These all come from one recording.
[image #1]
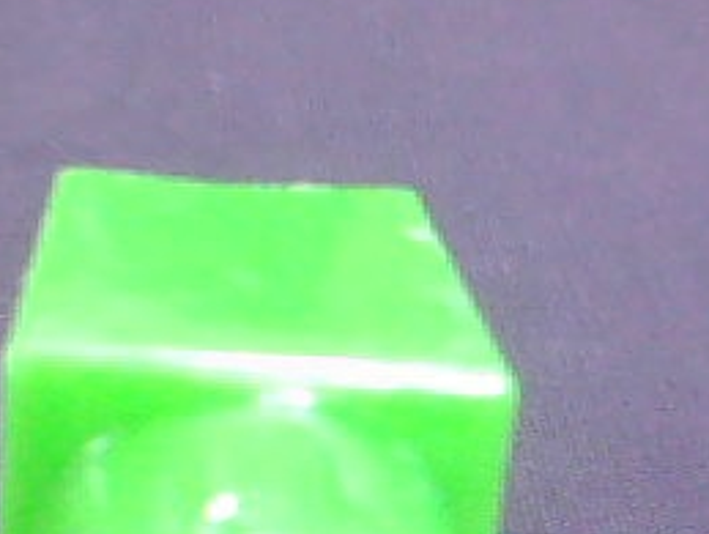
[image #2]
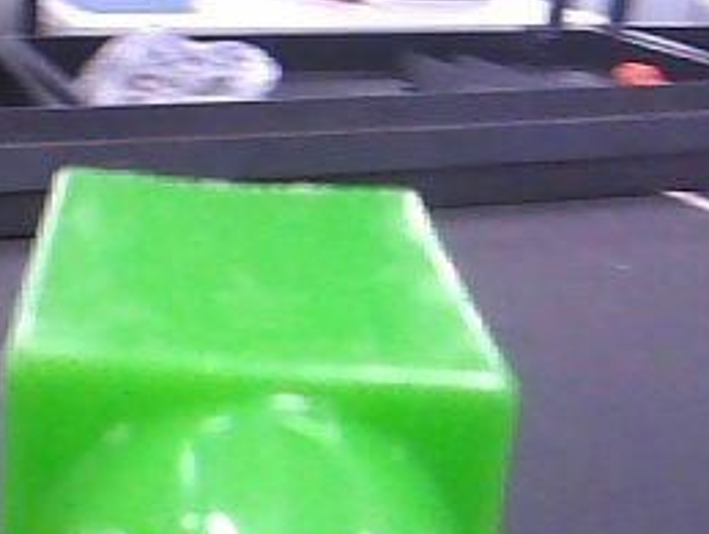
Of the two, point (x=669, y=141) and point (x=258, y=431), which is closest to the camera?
point (x=258, y=431)

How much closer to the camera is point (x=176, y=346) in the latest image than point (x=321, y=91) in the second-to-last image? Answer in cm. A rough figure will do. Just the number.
36

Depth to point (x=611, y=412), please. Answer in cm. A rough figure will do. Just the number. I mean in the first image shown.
38

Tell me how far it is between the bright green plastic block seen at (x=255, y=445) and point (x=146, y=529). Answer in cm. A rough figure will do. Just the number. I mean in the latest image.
1

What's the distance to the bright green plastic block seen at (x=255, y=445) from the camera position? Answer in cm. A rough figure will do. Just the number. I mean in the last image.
9

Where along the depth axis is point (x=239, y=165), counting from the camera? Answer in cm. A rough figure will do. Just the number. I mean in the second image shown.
108

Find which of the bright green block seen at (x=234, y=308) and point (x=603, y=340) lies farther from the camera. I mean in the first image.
point (x=603, y=340)

